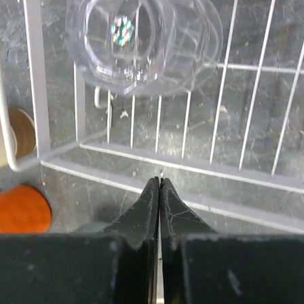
Measured from the camera, the farther of the dish rack near (x=34, y=82) and point (x=11, y=113) is point (x=11, y=113).
In the real scene, point (x=303, y=130) and the dish rack near (x=34, y=82) are separated by 232 mm, point to point.
Point (x=55, y=259) and point (x=225, y=78) are 248 mm apart.
